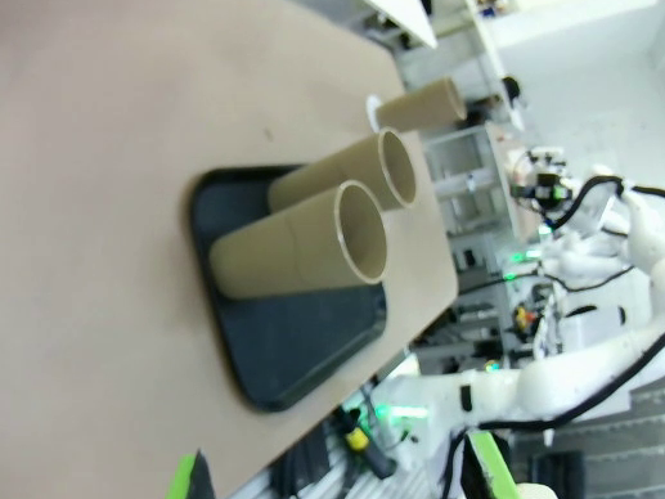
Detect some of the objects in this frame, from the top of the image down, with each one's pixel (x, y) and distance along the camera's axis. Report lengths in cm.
brown cup: [440, 103]; 74.7 cm
brown cup: [381, 162]; 43.6 cm
brown cup: [336, 238]; 34.6 cm
black tray: [279, 349]; 50.7 cm

